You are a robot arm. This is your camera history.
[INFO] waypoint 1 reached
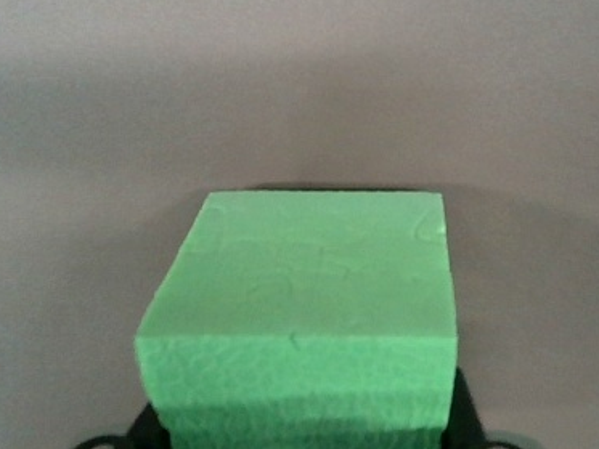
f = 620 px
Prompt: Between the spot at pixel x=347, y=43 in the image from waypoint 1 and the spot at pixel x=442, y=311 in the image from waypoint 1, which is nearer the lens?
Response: the spot at pixel x=442, y=311 in the image from waypoint 1

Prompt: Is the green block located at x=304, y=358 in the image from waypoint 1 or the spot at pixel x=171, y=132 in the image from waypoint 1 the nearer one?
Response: the green block located at x=304, y=358 in the image from waypoint 1

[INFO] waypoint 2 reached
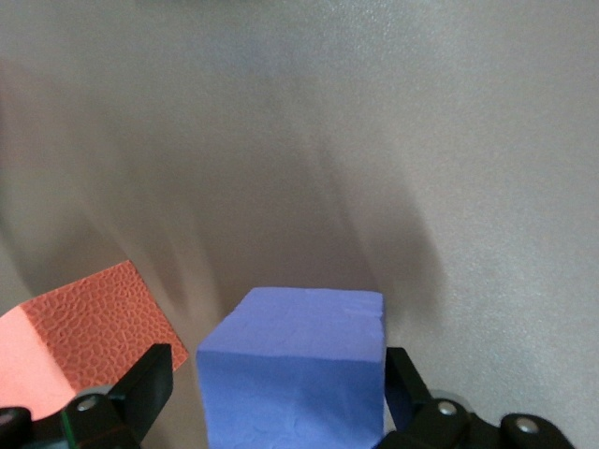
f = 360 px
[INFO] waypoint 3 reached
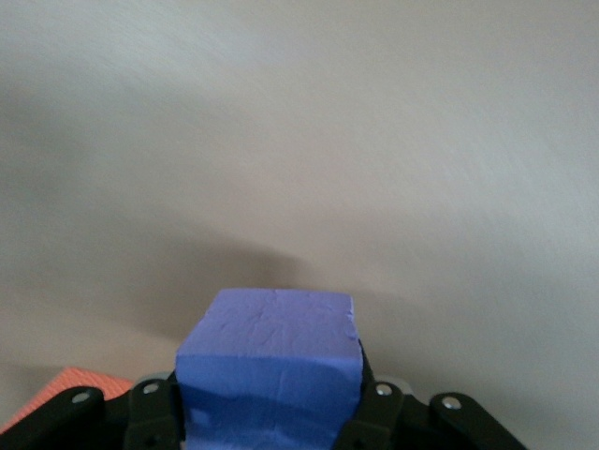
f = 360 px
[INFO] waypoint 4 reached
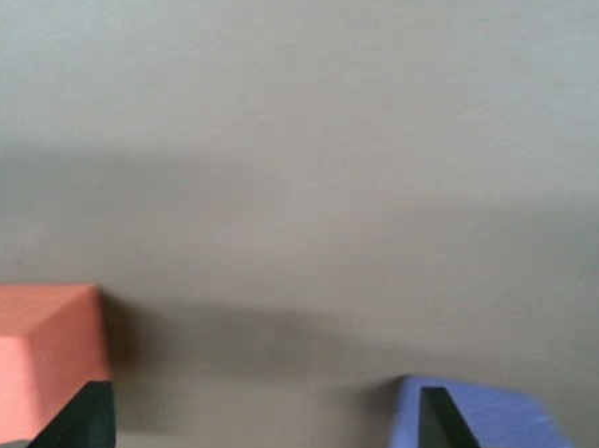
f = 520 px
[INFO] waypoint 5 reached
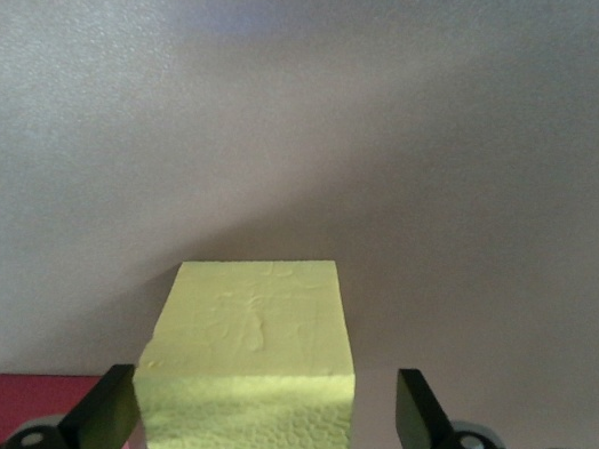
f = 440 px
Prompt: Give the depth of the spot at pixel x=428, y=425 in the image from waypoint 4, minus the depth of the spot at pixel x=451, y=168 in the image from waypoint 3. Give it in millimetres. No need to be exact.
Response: -60mm

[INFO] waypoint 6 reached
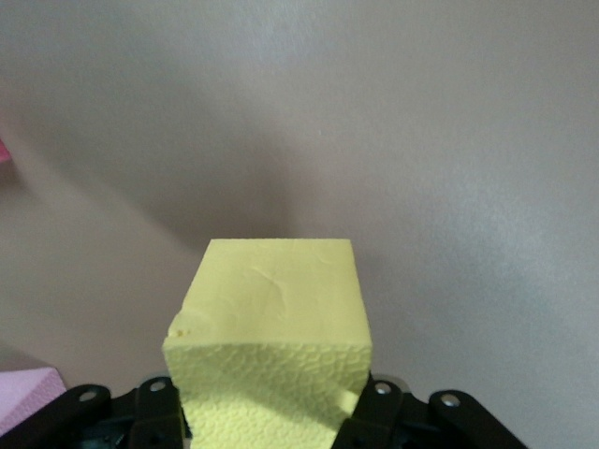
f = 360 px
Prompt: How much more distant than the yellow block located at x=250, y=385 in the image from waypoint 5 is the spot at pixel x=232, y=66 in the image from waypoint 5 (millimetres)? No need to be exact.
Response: 27mm

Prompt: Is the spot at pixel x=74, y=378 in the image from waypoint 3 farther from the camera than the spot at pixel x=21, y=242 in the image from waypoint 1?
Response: yes

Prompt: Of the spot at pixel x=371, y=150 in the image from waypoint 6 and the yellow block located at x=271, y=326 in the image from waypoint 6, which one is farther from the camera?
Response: the spot at pixel x=371, y=150 in the image from waypoint 6

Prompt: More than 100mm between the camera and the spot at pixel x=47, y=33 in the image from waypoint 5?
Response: yes

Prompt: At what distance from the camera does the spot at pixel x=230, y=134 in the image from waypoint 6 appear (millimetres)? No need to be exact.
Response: 211mm

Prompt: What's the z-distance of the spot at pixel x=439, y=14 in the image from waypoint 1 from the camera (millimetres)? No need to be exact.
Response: 147mm

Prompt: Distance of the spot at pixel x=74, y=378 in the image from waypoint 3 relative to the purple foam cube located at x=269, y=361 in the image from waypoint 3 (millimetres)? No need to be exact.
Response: 183mm

